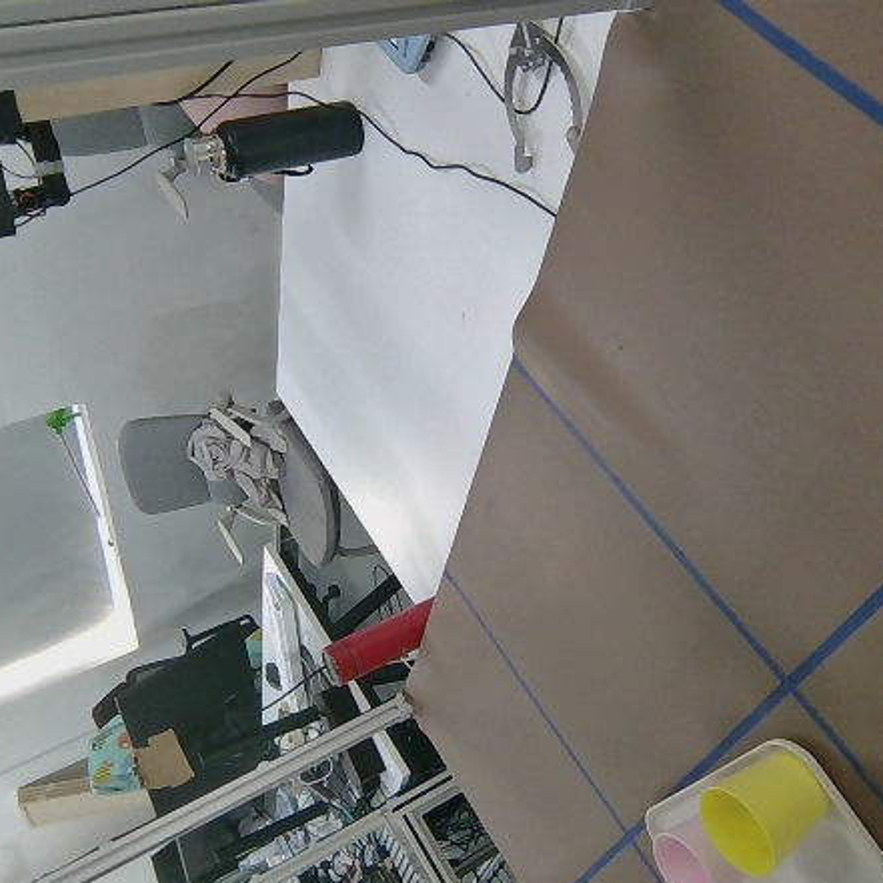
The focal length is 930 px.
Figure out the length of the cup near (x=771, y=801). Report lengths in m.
0.099 m.
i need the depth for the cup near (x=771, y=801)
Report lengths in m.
0.713 m.
